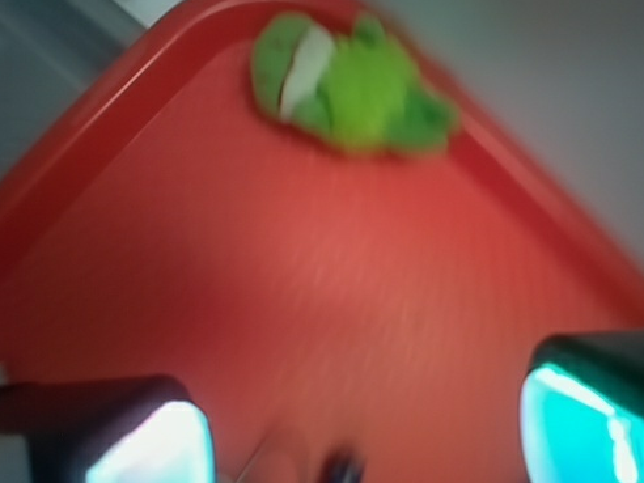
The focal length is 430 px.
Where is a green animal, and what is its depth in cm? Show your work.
Position in the image: (355, 92)
Endpoints: (252, 82), (422, 85)
Apparent size = sqrt((422 - 252)^2 + (85 - 82)^2) = 170 px
Actual size: about 5.8 cm
Depth = focal length * actual size / apparent size = 430 * 5.8 / 170 = 14.7 cm
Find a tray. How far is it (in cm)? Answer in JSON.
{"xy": [360, 305], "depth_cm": 16.5}
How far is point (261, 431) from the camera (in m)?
0.15
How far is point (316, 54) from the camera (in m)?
0.14
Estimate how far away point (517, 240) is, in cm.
18.0
